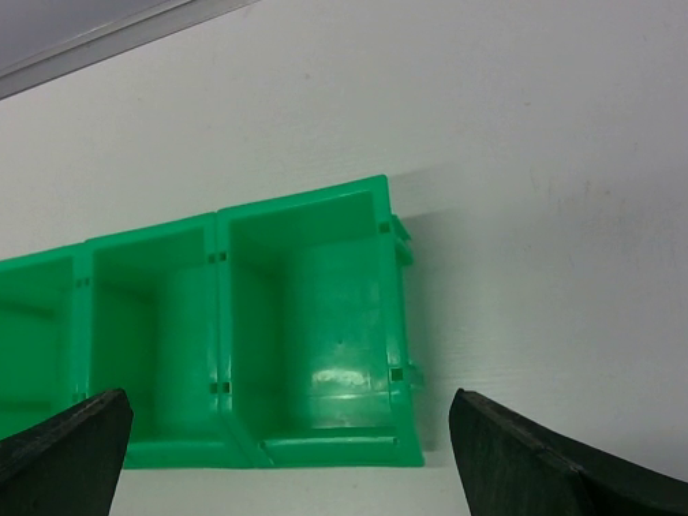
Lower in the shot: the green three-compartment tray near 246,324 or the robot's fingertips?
The robot's fingertips.
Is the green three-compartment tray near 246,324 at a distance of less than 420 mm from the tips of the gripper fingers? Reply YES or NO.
YES.
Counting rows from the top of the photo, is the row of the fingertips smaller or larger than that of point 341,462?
Smaller.
